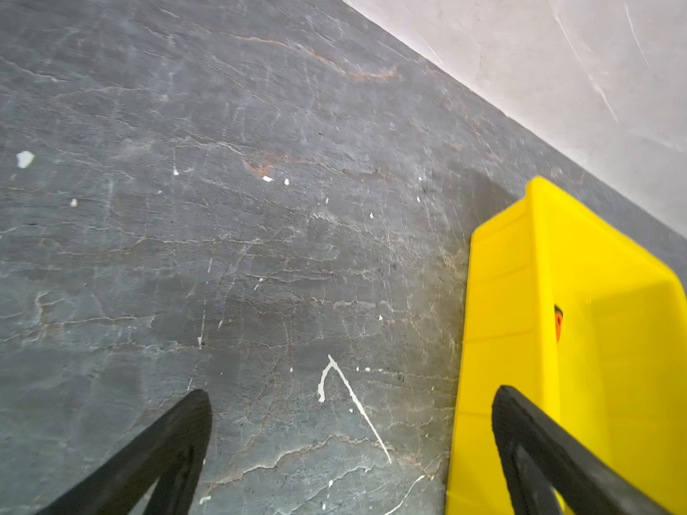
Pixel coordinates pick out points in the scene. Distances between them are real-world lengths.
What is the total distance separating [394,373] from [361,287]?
0.060 m

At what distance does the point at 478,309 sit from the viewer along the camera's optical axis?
0.721 feet

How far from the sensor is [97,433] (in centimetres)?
13.8

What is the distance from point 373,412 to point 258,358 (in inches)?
3.10

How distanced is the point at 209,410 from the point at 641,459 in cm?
30.7

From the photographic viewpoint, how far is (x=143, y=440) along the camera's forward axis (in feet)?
0.244

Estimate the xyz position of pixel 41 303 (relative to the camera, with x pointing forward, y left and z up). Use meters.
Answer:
(0.146, 0.146, -0.021)

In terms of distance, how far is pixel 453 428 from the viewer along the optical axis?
201mm

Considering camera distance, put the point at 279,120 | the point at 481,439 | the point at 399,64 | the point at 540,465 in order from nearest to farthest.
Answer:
1. the point at 540,465
2. the point at 481,439
3. the point at 279,120
4. the point at 399,64

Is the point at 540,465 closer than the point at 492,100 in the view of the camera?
Yes

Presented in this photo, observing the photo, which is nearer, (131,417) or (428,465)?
(131,417)

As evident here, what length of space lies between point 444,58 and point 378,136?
0.207 m

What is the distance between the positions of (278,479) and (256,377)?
0.048 meters

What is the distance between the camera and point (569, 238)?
9.42 inches

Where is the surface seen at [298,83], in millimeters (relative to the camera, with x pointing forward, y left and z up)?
(263, 41, 150)

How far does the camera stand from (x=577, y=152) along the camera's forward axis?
1.426 ft

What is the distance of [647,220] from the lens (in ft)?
1.490

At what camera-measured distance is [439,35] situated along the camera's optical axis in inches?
14.40

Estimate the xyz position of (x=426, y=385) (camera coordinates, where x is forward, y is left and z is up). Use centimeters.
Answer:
(20.5, -5.9, -8.4)

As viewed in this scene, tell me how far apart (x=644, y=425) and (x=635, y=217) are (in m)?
0.366

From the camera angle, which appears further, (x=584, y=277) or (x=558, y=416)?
(x=584, y=277)

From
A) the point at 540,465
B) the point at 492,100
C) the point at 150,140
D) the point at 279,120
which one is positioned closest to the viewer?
the point at 540,465

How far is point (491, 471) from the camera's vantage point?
15.6 cm
